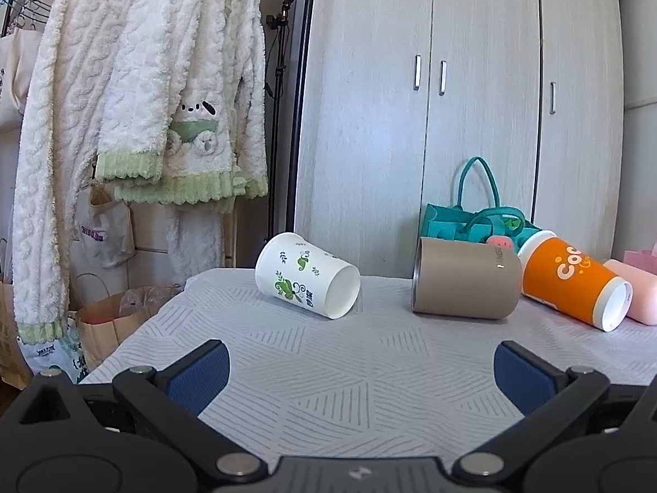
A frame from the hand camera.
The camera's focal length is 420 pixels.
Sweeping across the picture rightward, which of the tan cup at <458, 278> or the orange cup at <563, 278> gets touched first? The tan cup
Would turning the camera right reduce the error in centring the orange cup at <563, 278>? Yes
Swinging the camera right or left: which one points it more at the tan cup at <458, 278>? Right
